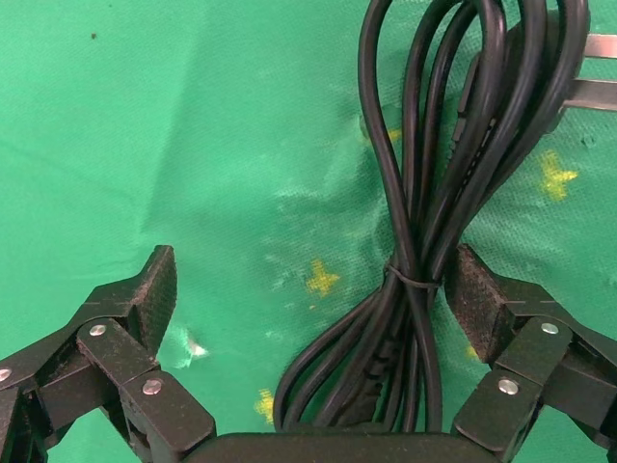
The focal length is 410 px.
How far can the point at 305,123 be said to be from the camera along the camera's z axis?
6.41 inches

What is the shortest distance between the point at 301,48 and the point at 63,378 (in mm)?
135

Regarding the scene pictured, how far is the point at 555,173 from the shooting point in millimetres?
148

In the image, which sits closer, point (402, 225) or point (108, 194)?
point (402, 225)

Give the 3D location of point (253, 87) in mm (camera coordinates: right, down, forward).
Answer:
(-23, -58, 165)

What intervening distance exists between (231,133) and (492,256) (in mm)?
111

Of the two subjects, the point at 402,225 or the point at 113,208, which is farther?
the point at 113,208

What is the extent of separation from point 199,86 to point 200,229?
6.0cm

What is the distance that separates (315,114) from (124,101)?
0.09 metres

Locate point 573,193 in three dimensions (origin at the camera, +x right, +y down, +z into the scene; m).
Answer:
(0.088, -0.013, 0.148)

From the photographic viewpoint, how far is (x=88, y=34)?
0.576ft

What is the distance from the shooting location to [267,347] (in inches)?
7.17

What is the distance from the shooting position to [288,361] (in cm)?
18.1

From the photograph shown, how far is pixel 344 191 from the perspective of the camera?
16.1 cm

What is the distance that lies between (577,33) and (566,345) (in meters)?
0.08

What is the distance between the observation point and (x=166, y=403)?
80 mm

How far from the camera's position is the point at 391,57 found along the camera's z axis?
0.15m

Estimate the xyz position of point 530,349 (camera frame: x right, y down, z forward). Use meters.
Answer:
(0.050, 0.027, 0.099)

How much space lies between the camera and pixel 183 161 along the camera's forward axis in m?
0.17

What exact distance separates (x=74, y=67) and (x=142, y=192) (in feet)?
0.21
